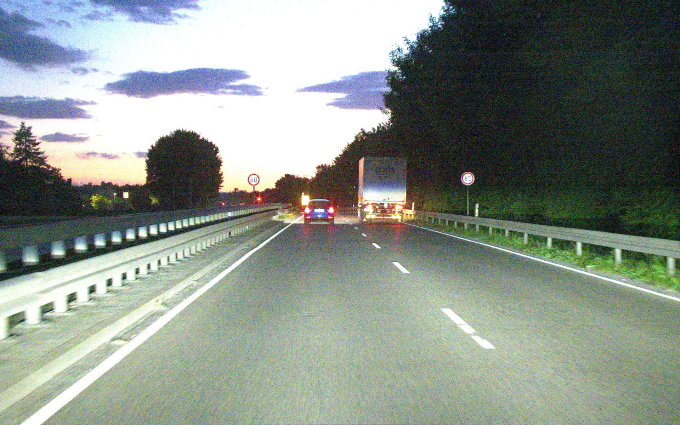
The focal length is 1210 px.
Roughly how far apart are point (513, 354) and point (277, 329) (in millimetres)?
3395

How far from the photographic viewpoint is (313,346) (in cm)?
1254

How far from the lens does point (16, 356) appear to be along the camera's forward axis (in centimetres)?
1070

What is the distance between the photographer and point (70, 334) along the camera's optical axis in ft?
41.2

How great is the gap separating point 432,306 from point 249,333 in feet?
14.3

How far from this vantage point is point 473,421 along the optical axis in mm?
8466

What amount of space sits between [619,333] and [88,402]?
706 cm

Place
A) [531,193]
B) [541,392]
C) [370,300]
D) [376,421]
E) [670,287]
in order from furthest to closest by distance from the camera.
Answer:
[531,193]
[670,287]
[370,300]
[541,392]
[376,421]

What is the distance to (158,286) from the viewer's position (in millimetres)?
19217

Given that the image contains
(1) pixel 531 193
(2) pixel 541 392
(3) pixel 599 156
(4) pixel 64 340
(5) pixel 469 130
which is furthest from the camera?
(1) pixel 531 193

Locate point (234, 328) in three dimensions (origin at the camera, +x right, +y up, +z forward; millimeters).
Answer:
(-1223, -1408, 14341)

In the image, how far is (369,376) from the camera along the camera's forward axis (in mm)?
10494

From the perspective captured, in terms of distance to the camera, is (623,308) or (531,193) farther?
(531,193)

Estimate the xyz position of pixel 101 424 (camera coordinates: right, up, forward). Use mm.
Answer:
(-1605, -1458, 8239)

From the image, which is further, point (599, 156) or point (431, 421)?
point (599, 156)

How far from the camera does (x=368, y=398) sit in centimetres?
936

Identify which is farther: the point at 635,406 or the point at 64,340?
the point at 64,340

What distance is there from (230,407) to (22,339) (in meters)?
3.79

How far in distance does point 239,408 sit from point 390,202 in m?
61.9

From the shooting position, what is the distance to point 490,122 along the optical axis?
46659 mm

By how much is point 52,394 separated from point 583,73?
23.1 meters

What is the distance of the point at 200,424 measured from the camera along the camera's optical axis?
832 centimetres

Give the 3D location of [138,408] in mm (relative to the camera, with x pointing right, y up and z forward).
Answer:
(-1466, -1463, 8931)
